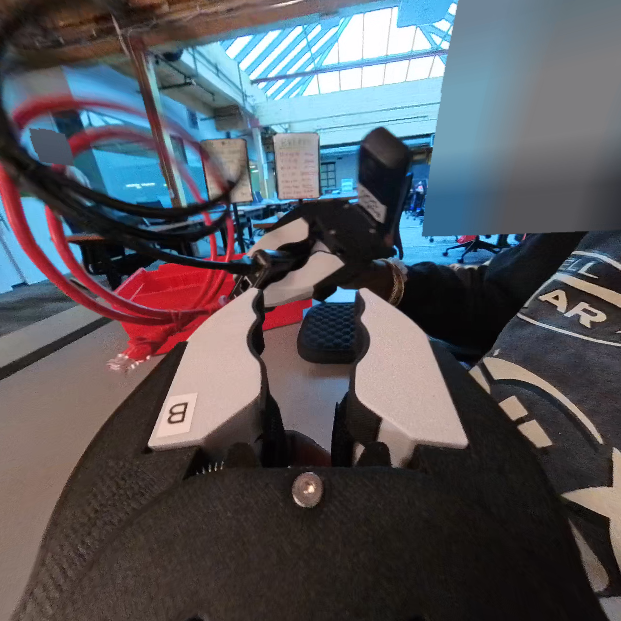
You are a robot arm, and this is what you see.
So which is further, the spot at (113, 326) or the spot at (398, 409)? spot at (113, 326)
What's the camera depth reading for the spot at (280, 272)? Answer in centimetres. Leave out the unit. 23.7
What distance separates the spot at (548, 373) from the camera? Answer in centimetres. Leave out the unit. 17.5
